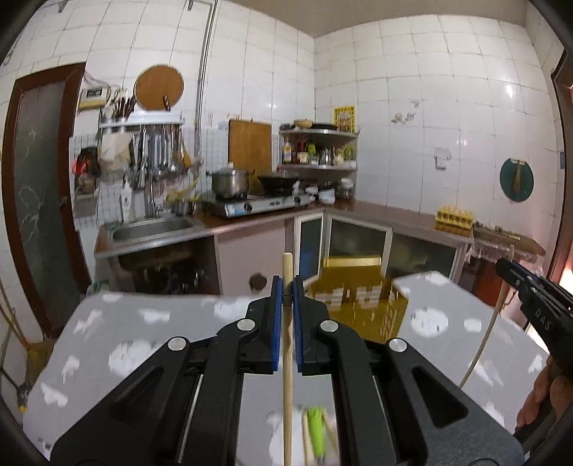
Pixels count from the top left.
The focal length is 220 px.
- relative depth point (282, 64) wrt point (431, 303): 1.32 m.
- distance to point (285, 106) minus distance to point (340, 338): 1.88 m.
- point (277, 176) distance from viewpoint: 1.54 m.
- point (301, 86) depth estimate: 2.03 m.
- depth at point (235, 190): 1.33 m.
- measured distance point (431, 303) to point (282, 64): 2.31 m.
